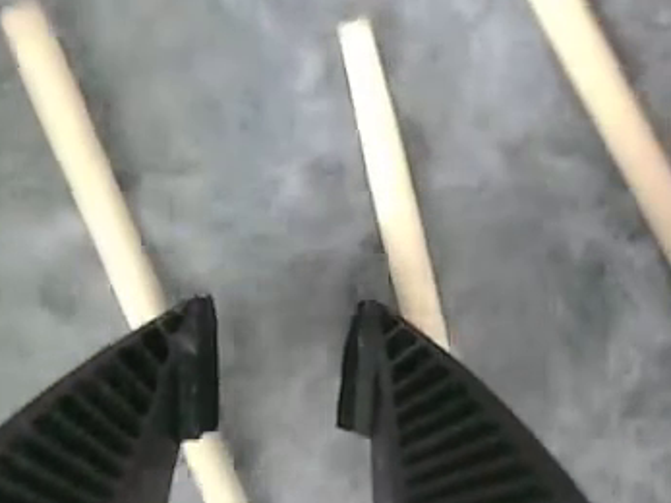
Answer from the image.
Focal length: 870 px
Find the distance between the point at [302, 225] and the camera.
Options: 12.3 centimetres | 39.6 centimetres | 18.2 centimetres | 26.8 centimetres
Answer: 12.3 centimetres
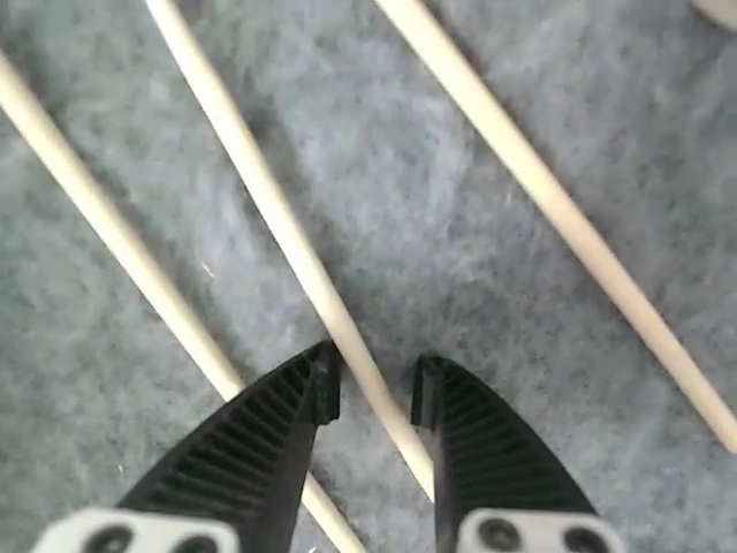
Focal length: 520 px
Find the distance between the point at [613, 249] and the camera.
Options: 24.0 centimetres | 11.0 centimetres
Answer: 11.0 centimetres
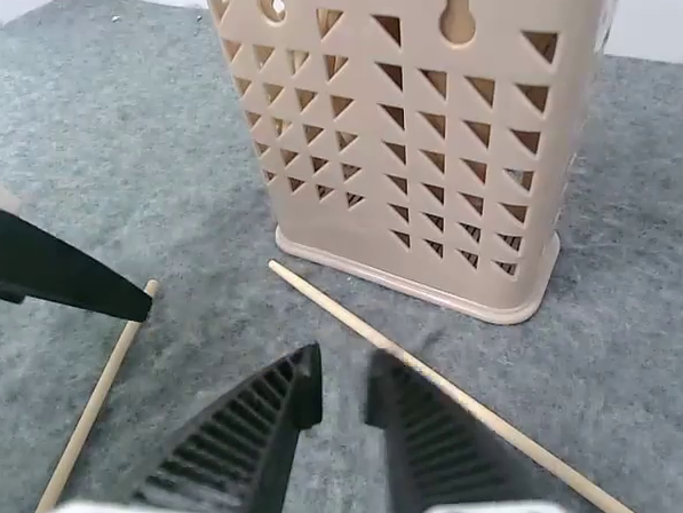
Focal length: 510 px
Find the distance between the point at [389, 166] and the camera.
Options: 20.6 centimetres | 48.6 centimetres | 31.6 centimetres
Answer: 20.6 centimetres
